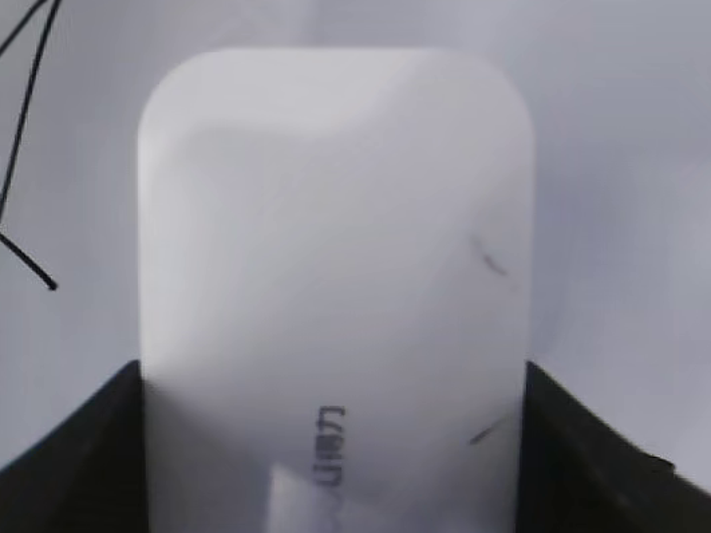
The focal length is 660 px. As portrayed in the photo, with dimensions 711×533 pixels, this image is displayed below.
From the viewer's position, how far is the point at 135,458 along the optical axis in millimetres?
98

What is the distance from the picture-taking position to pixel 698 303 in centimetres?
20.1

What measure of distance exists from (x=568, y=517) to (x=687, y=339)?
0.136 m

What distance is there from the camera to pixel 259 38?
200 millimetres

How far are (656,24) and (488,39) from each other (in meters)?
0.049

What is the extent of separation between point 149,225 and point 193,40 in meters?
0.120

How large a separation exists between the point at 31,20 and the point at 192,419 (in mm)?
159

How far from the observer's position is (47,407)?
0.693 feet

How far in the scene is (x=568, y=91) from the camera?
0.198 meters

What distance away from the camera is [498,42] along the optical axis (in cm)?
19.7

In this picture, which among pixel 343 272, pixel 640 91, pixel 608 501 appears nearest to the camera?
pixel 608 501

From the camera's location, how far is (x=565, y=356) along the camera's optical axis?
0.204 meters

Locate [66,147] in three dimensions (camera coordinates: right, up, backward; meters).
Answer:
(-0.091, 0.037, -0.205)

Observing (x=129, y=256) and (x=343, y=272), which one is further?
(x=129, y=256)

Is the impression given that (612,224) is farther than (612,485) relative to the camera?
Yes

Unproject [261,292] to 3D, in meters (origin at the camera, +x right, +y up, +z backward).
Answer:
(-0.014, -0.004, -0.100)

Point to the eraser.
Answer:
[334, 301]

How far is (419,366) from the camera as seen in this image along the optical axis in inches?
4.00
